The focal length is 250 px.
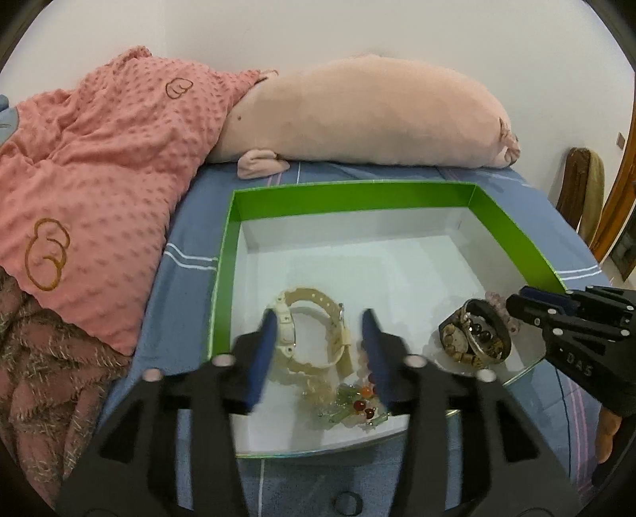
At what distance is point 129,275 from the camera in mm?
169

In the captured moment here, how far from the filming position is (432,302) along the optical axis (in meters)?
0.212

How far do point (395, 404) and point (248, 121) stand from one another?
424mm

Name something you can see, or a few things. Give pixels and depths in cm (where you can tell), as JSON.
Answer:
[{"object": "green box", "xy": [227, 255], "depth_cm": 16.6}, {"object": "pink plush pig", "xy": [370, 115], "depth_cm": 33.8}, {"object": "pink blanket", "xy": [88, 171]}, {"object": "cream watch", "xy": [314, 338], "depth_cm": 18.7}]

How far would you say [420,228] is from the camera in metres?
0.271

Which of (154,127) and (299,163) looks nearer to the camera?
(154,127)

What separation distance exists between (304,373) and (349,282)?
4.08 inches

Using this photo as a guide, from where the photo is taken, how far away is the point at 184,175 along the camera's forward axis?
30.8 cm

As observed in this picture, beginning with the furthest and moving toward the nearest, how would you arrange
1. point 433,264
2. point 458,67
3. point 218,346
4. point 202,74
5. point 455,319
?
1. point 458,67
2. point 202,74
3. point 433,264
4. point 455,319
5. point 218,346

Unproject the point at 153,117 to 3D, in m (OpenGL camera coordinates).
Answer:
(-0.238, 0.196, -0.252)

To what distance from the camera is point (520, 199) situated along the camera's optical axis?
380 mm

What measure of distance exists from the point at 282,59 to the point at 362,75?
24.9 centimetres

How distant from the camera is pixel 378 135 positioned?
0.350 metres

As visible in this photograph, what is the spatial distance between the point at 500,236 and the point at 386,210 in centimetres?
13.5

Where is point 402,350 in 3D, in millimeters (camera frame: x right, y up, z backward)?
(33, -38, -85)

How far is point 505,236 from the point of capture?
0.205 metres

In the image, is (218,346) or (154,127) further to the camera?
(154,127)

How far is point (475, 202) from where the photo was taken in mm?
246
